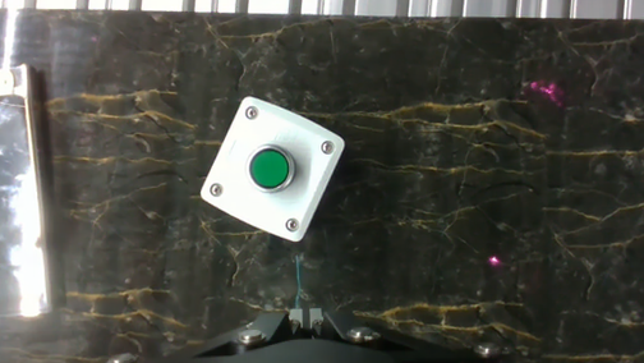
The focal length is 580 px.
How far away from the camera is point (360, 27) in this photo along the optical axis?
0.423 meters

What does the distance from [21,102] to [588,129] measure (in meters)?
0.413

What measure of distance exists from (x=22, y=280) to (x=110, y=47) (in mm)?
182

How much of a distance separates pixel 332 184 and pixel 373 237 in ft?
0.159

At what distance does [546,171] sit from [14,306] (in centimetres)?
39.9

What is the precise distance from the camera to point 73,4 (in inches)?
16.85

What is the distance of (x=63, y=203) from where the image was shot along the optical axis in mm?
427

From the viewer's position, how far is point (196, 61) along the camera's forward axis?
1.395ft

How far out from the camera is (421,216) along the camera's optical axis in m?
0.423

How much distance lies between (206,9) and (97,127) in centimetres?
11.9

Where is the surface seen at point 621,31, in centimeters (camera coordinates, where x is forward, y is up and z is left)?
(41.8, 10.9, -21.7)

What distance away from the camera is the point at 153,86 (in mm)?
426

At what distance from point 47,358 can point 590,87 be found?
1.451 ft

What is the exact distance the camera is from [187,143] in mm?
426

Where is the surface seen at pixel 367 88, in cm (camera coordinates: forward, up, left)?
(42.3, 6.8, -3.3)

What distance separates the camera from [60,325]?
42.8 cm

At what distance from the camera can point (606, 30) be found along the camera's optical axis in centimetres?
41.9

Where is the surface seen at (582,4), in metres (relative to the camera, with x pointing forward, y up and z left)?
(0.421, 0.129, -0.190)
